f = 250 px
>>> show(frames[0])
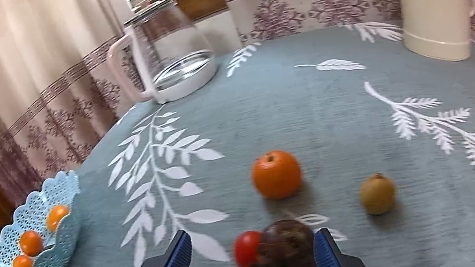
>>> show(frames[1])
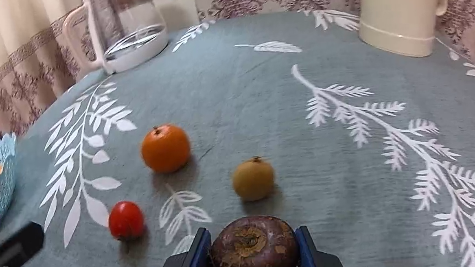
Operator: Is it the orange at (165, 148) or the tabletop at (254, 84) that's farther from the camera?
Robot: The tabletop.
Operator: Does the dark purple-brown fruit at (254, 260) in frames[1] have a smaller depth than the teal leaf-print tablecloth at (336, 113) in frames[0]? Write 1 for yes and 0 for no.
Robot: 1
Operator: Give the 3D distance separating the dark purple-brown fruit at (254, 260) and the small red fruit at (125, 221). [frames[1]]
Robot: Roughly 3.9 inches.
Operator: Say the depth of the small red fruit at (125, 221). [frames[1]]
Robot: Roughly 5.9 inches.
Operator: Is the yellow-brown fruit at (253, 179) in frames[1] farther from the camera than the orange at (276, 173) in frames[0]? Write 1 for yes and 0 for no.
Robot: 0
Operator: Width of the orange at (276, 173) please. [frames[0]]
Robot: Roughly 1.6 inches.
